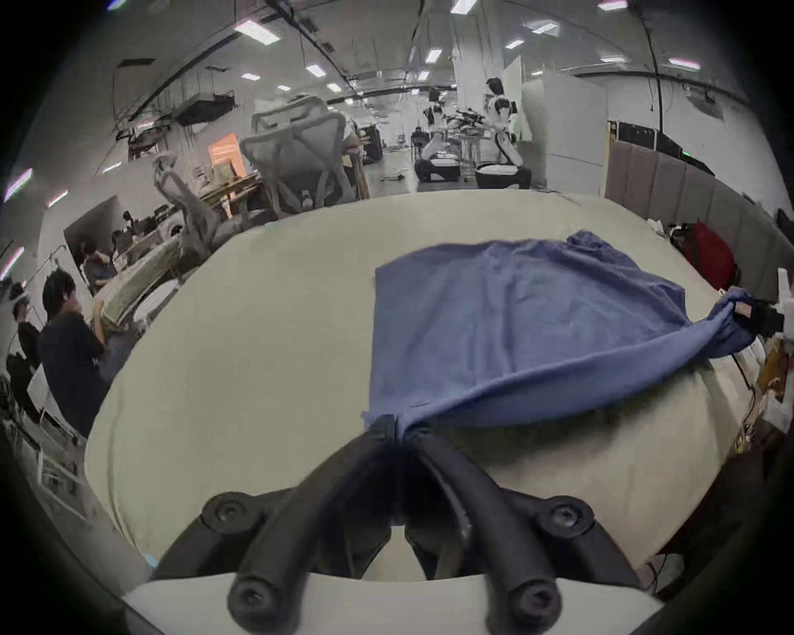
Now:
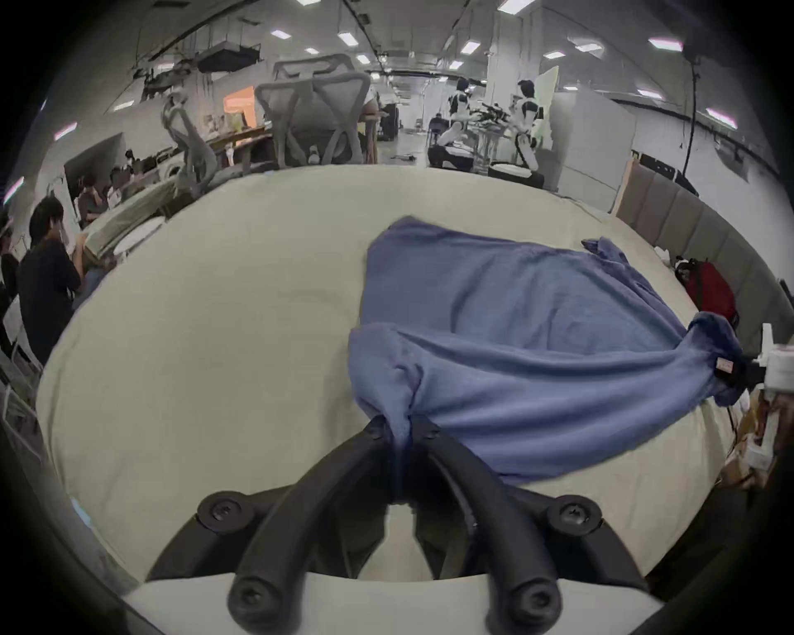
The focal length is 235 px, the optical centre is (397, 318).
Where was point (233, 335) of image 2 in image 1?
[273, 391]
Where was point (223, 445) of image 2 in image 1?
[282, 481]
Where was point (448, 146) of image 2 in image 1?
[433, 159]
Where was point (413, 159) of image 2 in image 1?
[402, 178]
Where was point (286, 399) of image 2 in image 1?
[328, 438]
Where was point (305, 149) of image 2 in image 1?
[298, 194]
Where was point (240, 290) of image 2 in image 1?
[270, 351]
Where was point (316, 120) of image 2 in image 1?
[302, 165]
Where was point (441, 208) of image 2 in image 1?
[433, 238]
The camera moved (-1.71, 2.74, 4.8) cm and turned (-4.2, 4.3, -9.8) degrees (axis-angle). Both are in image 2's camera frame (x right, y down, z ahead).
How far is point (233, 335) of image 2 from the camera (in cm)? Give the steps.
In image 1: (273, 391)
Lens distortion: too large to triangulate
Depth ≈ 21.1 cm
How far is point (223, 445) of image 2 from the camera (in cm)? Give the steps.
In image 1: (282, 481)
Lens distortion: too large to triangulate
Depth ≈ 13.4 cm
